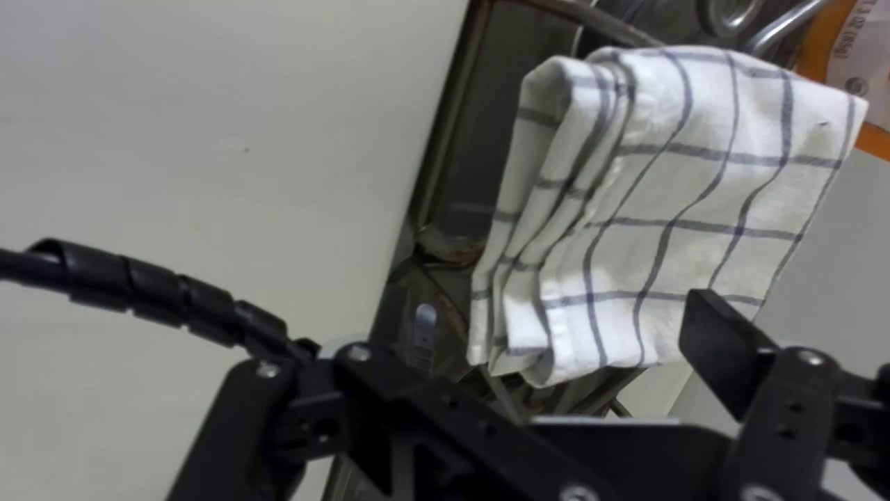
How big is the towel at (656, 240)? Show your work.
Real span ≈ 14.0 cm
Edges: (623, 367), (707, 46)
Apparent span = √((707 − 623)² + (367 − 46)²) = 332 px
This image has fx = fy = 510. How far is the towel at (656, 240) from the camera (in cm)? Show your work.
Depth = focal length × real span / apparent span = 510 × 14.0 / 332 = 21.5 cm
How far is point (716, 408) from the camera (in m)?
0.404
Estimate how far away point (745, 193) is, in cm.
23.2
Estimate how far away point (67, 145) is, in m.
0.153
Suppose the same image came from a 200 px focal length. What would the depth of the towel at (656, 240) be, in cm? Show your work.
Depth = focal length × real span / apparent span = 200 × 14.0 / 332 = 8.4 cm
